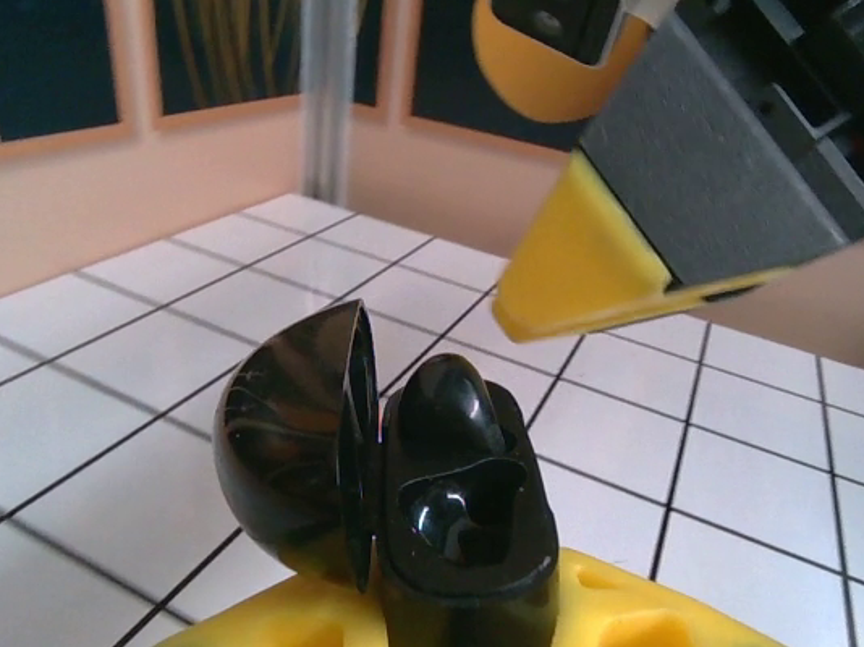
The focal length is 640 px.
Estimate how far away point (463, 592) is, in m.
0.06
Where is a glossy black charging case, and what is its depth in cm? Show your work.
Position in the image: (432, 486)
Edge pixels: (261, 347), (552, 632)
Apparent size = sqrt((552 - 261)^2 + (632 - 347)^2) = 407 px
Actual size ≈ 4.5 cm
Distance = focal length * actual size / apparent size = 640 * 4.5 / 407 = 7.1 cm
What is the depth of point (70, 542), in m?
0.31
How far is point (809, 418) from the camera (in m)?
0.50
